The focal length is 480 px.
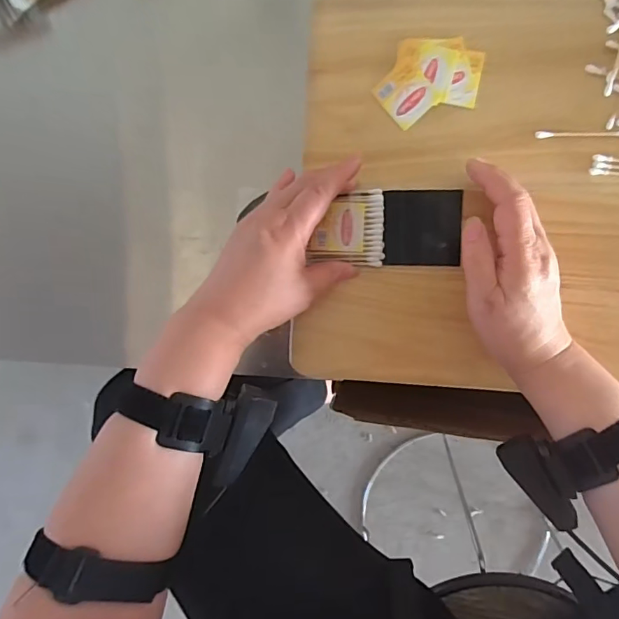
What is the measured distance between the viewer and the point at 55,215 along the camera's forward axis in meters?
0.64

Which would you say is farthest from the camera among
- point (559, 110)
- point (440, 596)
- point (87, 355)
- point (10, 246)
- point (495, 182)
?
point (87, 355)

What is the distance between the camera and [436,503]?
34.74 inches

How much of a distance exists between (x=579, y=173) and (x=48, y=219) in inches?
23.49

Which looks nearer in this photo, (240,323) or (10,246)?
(240,323)

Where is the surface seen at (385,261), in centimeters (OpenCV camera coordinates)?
(6.4, -3.9, 39.3)

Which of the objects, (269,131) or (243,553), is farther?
(269,131)

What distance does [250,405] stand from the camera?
347 millimetres

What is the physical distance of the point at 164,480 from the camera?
1.025ft

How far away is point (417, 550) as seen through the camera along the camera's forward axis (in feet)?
2.89

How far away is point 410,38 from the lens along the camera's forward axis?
1.260 ft

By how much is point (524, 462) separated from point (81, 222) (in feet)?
1.93

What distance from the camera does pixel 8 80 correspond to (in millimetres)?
549

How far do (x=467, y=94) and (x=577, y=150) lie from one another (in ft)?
0.32

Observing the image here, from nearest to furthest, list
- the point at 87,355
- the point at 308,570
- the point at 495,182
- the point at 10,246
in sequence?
the point at 495,182 < the point at 308,570 < the point at 10,246 < the point at 87,355

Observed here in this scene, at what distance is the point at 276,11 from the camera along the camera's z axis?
1.934 feet

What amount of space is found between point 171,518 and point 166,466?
1.37 inches

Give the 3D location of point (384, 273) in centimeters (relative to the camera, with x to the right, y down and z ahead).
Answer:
(6.3, -2.9, 39.0)

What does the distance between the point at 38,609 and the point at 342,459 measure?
67.9 centimetres

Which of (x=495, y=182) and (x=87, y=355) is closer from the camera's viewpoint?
(x=495, y=182)

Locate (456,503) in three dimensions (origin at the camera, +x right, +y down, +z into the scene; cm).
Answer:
(27.7, 36.4, 87.1)

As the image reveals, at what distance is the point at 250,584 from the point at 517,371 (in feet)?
1.19

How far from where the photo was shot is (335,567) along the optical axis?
56.3cm
